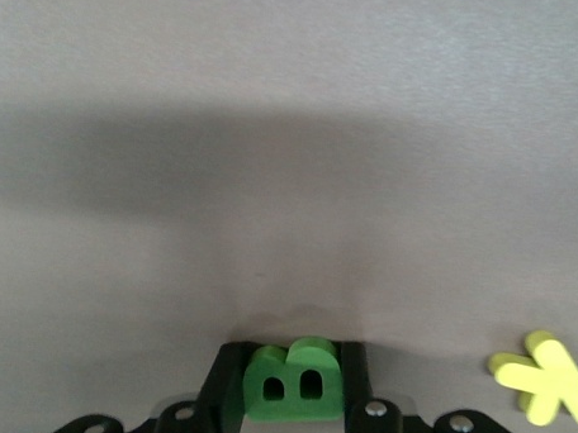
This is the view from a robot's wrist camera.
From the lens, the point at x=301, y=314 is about 0.158 m away.
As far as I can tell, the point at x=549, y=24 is 0.126 m from the camera.
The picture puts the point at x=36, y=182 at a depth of 0.157 m.
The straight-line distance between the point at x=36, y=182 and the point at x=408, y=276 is 0.119 m.
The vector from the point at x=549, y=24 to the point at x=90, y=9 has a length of 0.129 m.
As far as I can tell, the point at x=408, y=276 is 0.151 m from the camera.
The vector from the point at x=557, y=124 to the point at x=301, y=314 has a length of 0.096 m.
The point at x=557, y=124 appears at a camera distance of 0.133 m.
